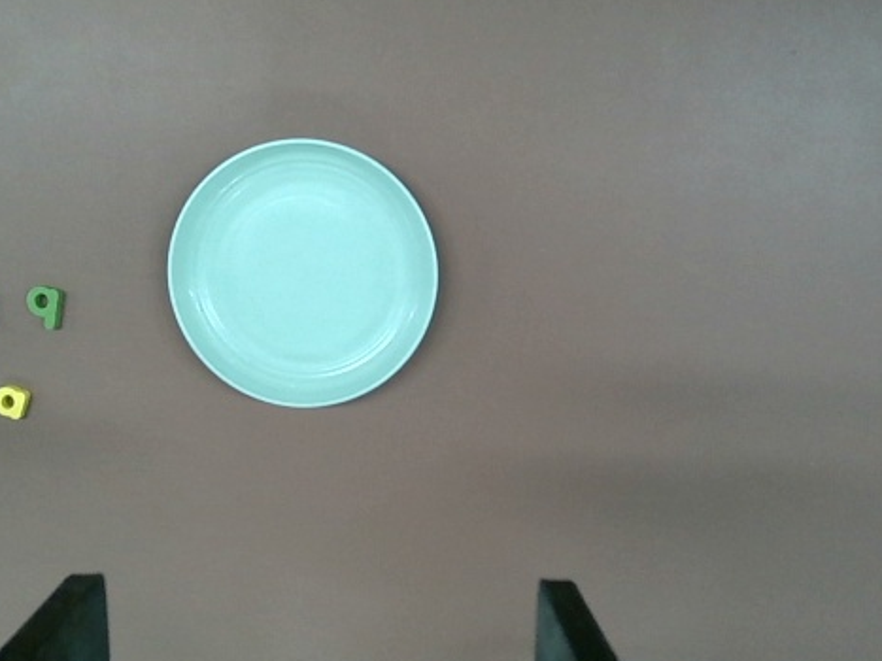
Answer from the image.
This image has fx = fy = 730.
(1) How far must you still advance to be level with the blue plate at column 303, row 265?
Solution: 40.2 cm.
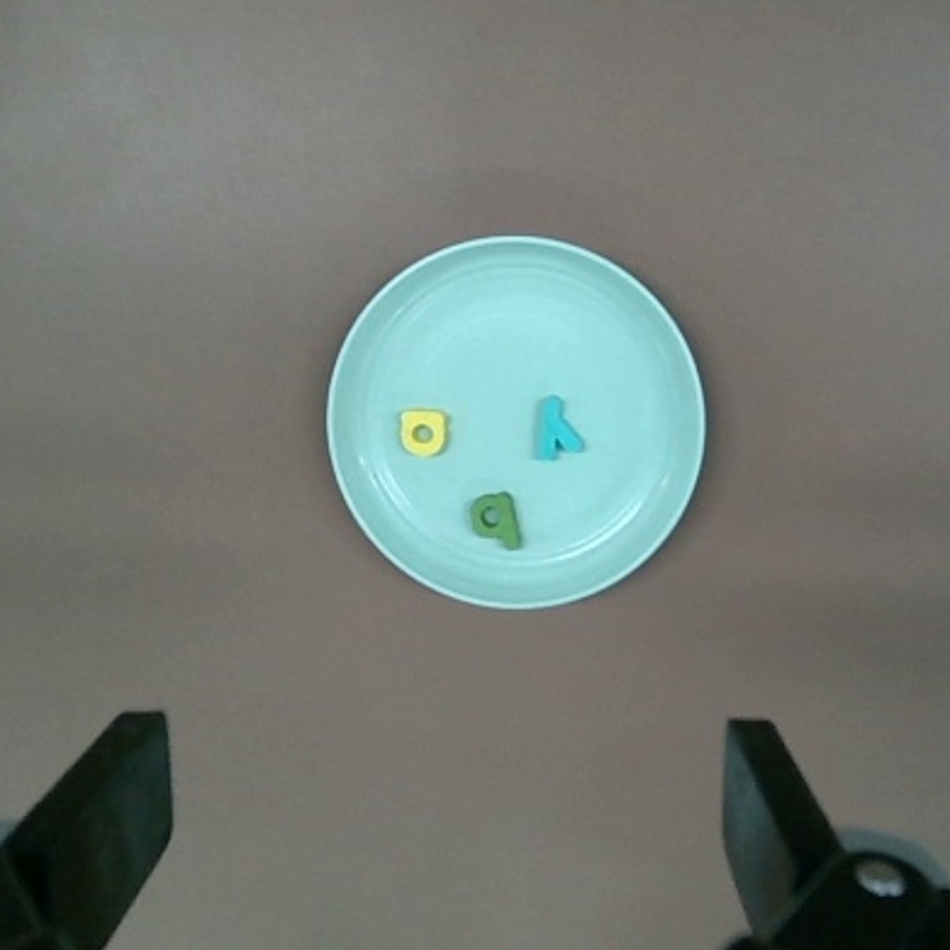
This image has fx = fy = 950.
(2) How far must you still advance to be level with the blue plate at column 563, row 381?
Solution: 34.9 cm.
